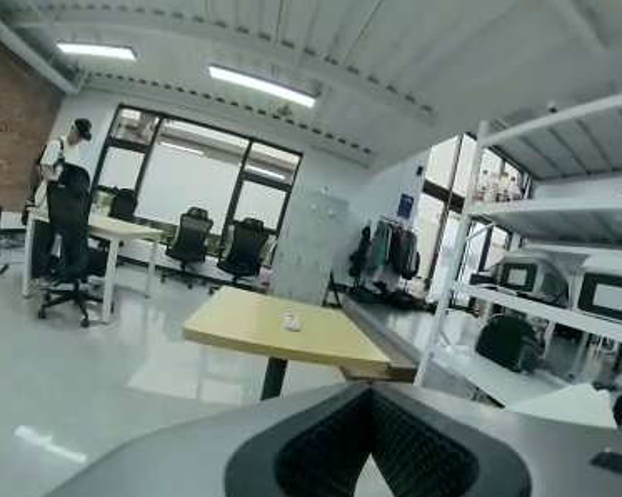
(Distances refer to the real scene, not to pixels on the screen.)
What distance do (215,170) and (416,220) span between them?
4.027m

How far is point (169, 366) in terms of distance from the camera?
1.621m

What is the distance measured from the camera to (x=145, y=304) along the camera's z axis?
253.0 centimetres

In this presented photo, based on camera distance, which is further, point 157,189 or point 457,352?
point 157,189

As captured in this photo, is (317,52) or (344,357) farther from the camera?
(317,52)

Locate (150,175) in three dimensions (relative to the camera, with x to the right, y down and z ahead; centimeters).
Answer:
(-288.1, -129.0, 421.7)

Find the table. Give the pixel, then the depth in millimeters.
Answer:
(242, 327), 718 millimeters

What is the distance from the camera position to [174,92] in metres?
3.750

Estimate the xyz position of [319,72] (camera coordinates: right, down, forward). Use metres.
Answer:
(0.022, -1.788, 2.297)

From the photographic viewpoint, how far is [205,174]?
4.383 meters

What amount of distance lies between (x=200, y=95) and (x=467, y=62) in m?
3.961

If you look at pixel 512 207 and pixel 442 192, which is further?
pixel 442 192

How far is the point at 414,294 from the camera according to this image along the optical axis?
189.11 inches

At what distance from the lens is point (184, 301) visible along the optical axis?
2.965 meters

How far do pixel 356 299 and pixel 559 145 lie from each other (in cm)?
351.8

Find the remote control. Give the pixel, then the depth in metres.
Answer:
[292, 324], 0.818 metres

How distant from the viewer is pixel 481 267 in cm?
536.6

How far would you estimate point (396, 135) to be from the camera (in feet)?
11.127

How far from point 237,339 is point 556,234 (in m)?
1.570
